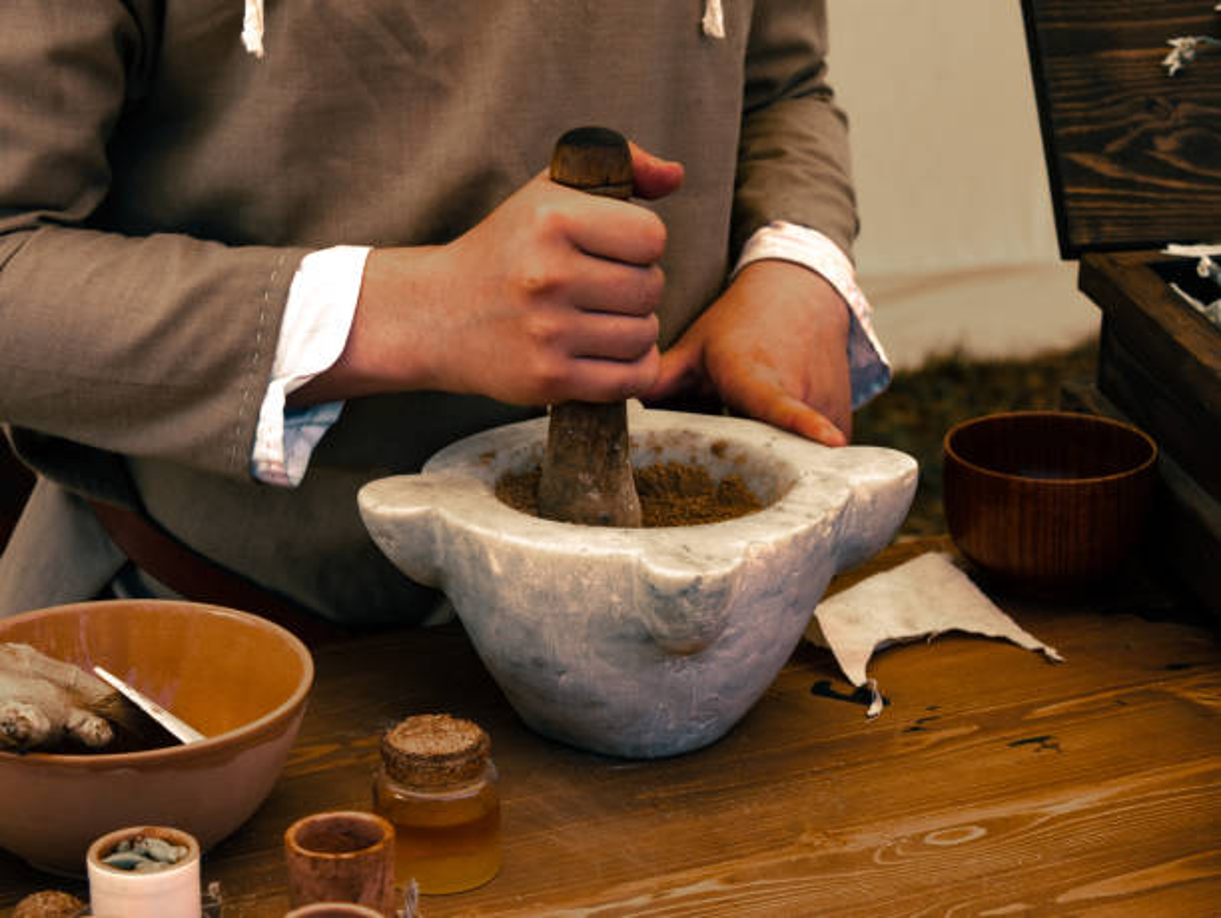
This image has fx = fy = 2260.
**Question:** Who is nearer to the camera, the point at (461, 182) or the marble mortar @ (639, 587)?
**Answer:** marble mortar @ (639, 587)

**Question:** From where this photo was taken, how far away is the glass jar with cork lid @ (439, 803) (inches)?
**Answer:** 42.5

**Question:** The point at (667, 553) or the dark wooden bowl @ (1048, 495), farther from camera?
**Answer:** dark wooden bowl @ (1048, 495)

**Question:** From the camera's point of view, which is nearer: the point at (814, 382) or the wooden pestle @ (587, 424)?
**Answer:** wooden pestle @ (587, 424)

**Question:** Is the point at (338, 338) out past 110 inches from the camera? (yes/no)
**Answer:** No.

